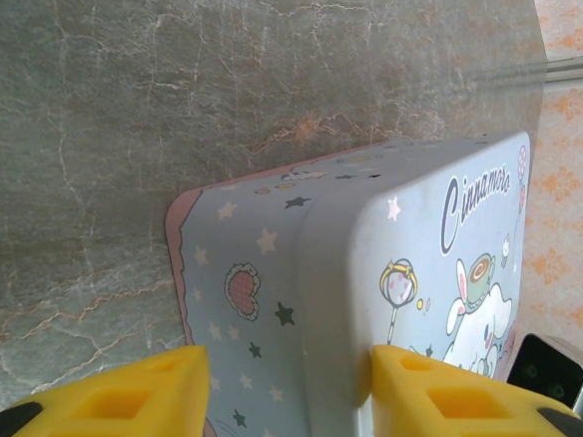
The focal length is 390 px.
the table at (115, 127) depth: 0.12 m
point (527, 301)–the table at (115, 127) distance: 0.73 m
distance from camera to point (2, 233): 0.10 m
depth at point (42, 18): 0.10 m
point (359, 314)–point (335, 397) distance: 0.02 m
depth at point (527, 301): 0.66 m
closer to viewer point (359, 314) vs point (85, 35): Point (359, 314)
